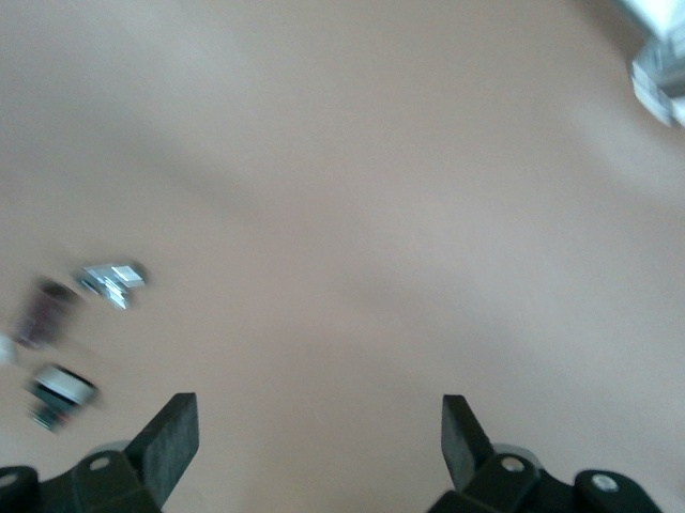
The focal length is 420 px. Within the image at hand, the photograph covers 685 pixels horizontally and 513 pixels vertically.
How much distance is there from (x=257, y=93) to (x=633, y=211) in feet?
1.342

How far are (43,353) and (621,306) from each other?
628mm

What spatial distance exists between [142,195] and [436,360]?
0.352 metres

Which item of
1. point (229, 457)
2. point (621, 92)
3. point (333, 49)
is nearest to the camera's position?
point (333, 49)

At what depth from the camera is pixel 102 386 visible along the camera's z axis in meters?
0.441

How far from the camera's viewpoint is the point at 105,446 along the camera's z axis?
1.489 ft

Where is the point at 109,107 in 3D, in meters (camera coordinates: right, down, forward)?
(-0.222, -0.145, 0.387)

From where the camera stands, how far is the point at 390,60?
395 mm

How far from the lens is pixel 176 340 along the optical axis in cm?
43.6

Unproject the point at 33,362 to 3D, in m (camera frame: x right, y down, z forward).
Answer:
(-0.327, 0.107, 0.431)

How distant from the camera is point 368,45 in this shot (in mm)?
391

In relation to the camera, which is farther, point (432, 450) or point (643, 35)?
point (432, 450)

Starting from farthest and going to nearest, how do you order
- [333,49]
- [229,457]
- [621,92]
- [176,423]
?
[229,457], [621,92], [333,49], [176,423]

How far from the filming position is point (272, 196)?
1.356ft

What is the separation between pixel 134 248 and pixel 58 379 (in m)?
0.157

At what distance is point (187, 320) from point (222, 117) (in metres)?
0.209

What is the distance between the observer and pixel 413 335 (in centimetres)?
45.3

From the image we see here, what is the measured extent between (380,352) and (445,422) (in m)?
0.315

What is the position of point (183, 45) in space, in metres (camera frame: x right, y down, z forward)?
(-0.150, -0.200, 0.380)

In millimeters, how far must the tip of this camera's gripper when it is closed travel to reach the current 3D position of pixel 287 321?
281

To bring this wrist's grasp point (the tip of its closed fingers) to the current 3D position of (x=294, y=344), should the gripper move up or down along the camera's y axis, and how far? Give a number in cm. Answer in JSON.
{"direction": "down", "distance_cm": 2.8}

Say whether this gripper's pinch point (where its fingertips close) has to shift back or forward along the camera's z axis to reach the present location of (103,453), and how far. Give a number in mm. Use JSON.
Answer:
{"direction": "back", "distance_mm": 58}

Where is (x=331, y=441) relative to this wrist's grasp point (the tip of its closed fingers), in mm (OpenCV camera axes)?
(-6, 145, 309)

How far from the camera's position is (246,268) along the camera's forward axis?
1.399ft

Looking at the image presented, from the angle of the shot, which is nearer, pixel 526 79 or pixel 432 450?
pixel 526 79

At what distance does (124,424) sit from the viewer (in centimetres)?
45.1

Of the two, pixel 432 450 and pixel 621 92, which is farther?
pixel 432 450
